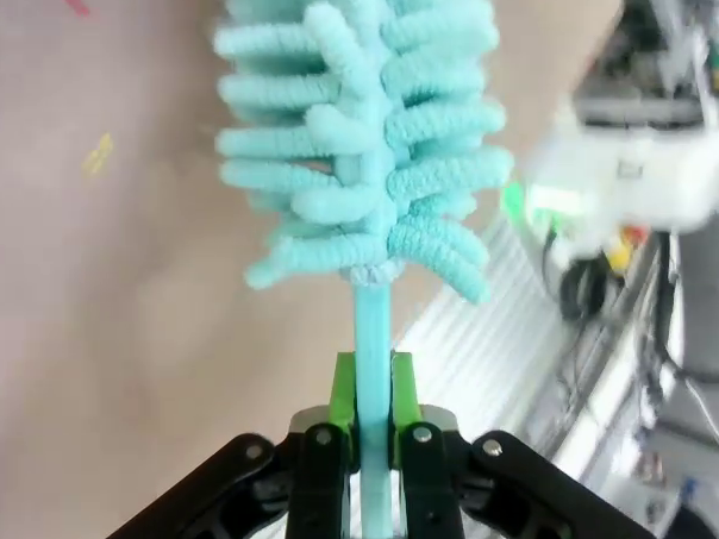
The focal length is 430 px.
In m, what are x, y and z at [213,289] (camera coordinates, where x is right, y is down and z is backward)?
(-0.077, 0.011, -0.219)

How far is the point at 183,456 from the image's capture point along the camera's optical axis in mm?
223

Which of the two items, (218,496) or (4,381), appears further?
(4,381)

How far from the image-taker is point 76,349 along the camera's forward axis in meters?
0.18

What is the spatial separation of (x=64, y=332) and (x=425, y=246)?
181mm

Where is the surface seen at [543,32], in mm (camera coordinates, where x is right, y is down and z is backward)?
(173, -225, -341)

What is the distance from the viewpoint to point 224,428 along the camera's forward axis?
0.773 feet

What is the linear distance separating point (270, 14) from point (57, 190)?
13.9 cm

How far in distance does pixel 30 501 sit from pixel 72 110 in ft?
0.70

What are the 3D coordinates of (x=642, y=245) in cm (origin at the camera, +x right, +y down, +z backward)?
(53.3, -4.5, -69.5)

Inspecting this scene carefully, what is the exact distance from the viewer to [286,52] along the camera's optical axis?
0.306ft

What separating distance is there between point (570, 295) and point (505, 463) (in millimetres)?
692

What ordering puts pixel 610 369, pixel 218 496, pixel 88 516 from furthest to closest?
pixel 610 369, pixel 88 516, pixel 218 496

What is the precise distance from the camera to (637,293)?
71.3 centimetres

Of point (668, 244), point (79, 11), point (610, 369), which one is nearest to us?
point (79, 11)

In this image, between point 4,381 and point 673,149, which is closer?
point 4,381

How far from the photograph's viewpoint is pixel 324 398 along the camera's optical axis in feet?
0.90

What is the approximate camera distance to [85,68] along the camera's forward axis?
158 millimetres

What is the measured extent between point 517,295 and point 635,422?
54.9cm

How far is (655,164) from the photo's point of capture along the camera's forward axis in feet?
1.37

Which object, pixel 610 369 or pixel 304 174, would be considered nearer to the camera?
pixel 304 174

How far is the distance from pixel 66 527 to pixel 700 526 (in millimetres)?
1846

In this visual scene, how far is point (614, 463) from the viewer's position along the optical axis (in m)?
0.78
